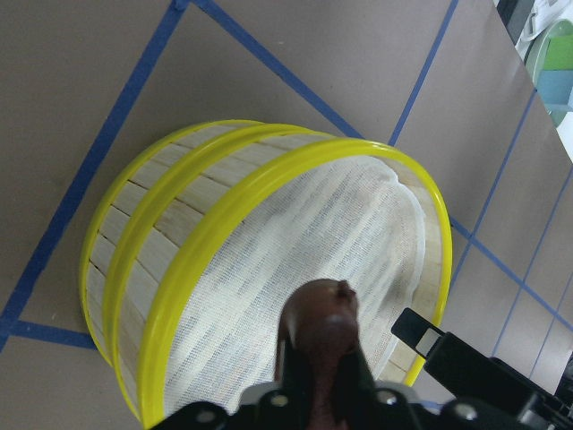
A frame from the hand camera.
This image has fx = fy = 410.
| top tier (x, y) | 224,205 |
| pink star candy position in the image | Not visible |
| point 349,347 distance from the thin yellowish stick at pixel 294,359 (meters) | Not in the image |
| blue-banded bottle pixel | Not found |
